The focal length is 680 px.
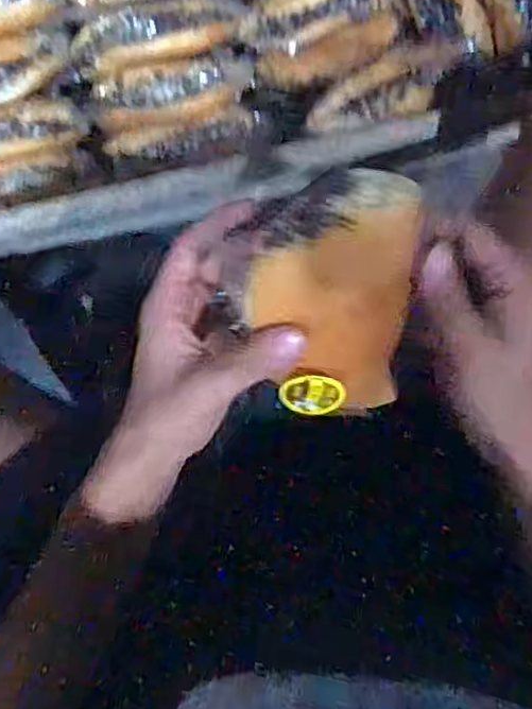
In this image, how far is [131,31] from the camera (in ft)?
1.64

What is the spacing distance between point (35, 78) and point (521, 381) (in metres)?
0.43

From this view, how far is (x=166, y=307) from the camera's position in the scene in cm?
32.4

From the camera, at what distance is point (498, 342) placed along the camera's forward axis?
305 millimetres

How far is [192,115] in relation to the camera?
1.644 ft

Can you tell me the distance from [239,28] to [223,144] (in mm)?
115

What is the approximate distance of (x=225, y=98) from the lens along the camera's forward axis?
1.682 feet

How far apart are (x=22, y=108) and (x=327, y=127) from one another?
0.833ft

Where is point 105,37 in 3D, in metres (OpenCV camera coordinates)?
(-0.129, -0.253, 0.495)

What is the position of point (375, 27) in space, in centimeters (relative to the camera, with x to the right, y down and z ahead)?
(9.1, -27.0, 51.9)

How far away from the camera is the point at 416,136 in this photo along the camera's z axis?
1.490 feet

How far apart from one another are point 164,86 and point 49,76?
0.362ft

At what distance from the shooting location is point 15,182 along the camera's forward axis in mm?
513

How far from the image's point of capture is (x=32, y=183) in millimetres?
515

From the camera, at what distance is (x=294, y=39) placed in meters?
0.50

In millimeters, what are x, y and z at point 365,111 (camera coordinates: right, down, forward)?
(70, -171, 454)

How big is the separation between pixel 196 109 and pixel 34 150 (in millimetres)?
133
